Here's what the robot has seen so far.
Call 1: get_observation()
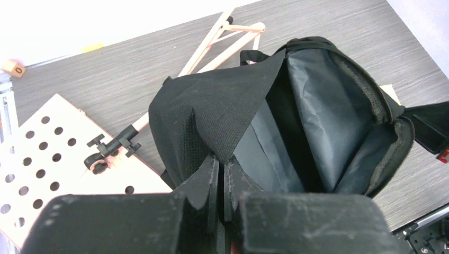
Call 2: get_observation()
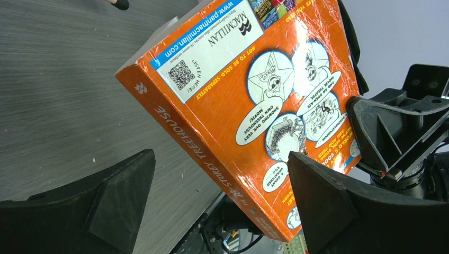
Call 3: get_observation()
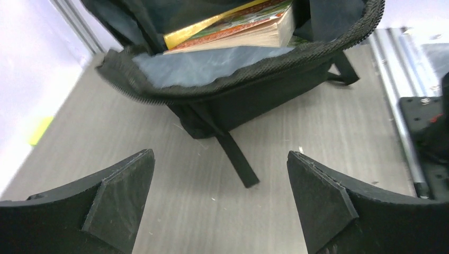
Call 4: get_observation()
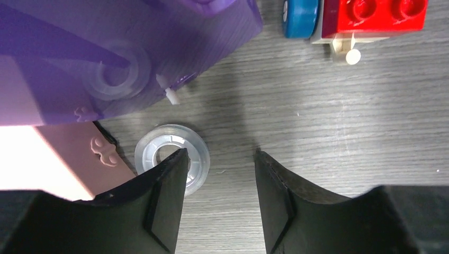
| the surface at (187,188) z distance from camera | 16 cm |
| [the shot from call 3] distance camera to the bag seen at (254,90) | 39 cm |
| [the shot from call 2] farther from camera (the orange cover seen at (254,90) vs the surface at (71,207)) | The orange cover seen at (254,90) |
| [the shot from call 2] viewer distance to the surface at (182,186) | 45 cm |
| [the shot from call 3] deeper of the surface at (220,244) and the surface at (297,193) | The surface at (220,244) |
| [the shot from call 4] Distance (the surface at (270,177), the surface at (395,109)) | 10 cm |
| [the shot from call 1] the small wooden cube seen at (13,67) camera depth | 56 cm |
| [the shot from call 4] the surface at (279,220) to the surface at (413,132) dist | 11 cm |
